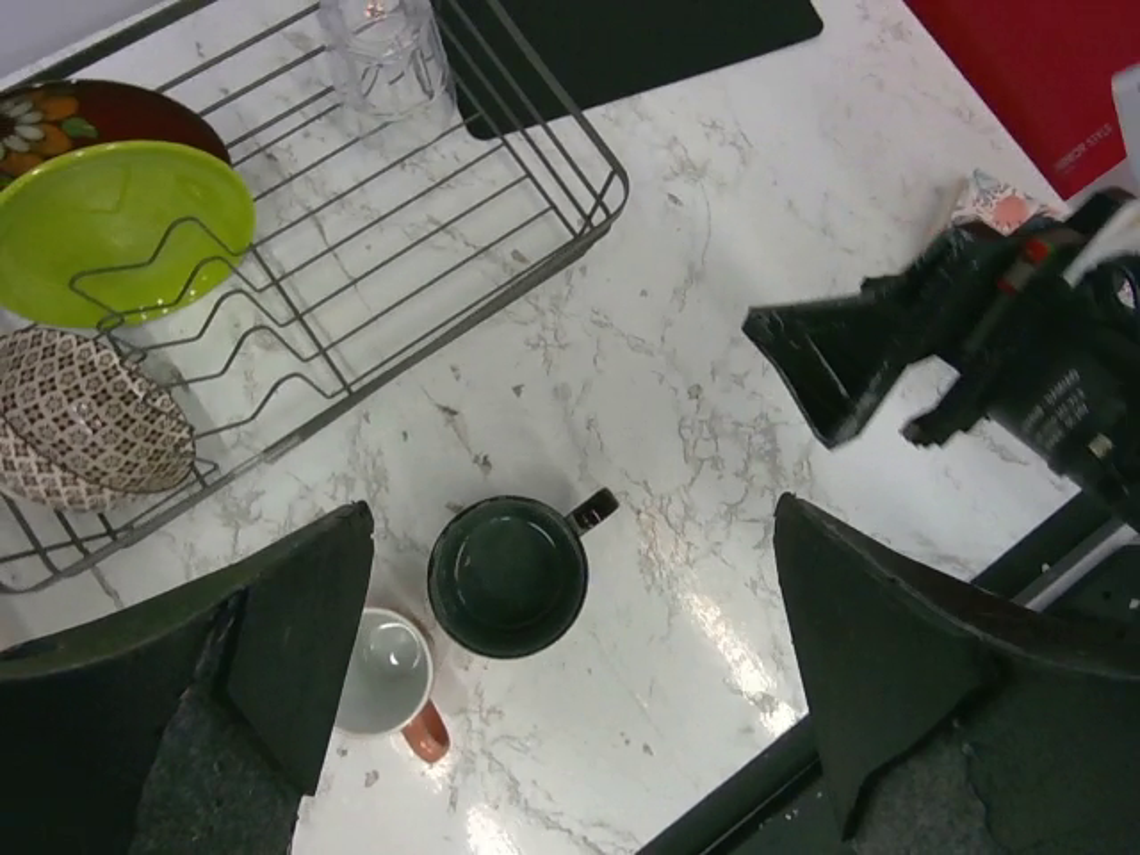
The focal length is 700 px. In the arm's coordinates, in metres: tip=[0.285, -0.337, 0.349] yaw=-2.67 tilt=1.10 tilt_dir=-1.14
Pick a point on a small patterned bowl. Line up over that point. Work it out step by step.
Small patterned bowl: pixel (93, 437)
Going straight down, the gripper lands at: (534, 563)
Error right in the image ≈ -0.276 m
Error up in the image ≈ 0.076 m
Image right, in the arm's axes = (cos(yaw), sin(yaw)) = (cos(-2.67), sin(-2.67)) = (-0.891, -0.454)
Image up, in the arm's axes = (-sin(yaw), cos(yaw)) = (0.454, -0.891)
Move = error right × image right + error up × image up = -0.276 × (-0.891, -0.454) + 0.076 × (0.454, -0.891) = (0.280, 0.058) m
New position = tip + move = (0.285, -0.337) + (0.280, 0.058) = (0.565, -0.279) m
Distance to move = √(0.280² + 0.058²) = 0.286 m
Lined up before moving (within 0.02 m)? 0.286 ≥ 0.02, so no
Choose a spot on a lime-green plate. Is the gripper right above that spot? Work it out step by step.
Lime-green plate: pixel (104, 236)
Going straight down, the gripper lands at: (534, 563)
Error right in the image ≈ -0.249 m
Error up in the image ≈ 0.180 m
Image right, in the arm's axes = (cos(yaw), sin(yaw)) = (cos(-2.67), sin(-2.67)) = (-0.891, -0.454)
Image up, in the arm's axes = (-sin(yaw), cos(yaw)) = (0.454, -0.891)
Move = error right × image right + error up × image up = -0.249 × (-0.891, -0.454) + 0.180 × (0.454, -0.891) = (0.304, -0.047) m
New position = tip + move = (0.285, -0.337) + (0.304, -0.047) = (0.589, -0.384) m
Distance to move = √(0.304² + (-0.047)²) = 0.308 m
Lined up (within 0.02 m)? 0.308 ≥ 0.02, so no
